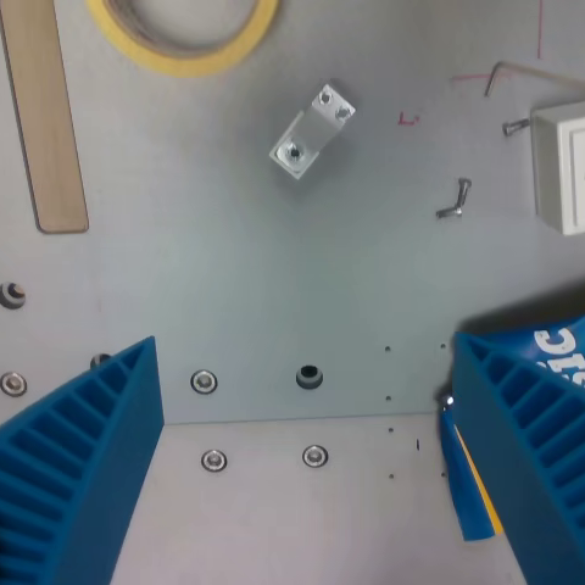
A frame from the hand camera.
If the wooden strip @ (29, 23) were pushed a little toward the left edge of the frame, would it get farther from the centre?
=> yes
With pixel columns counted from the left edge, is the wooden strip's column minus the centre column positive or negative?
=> negative
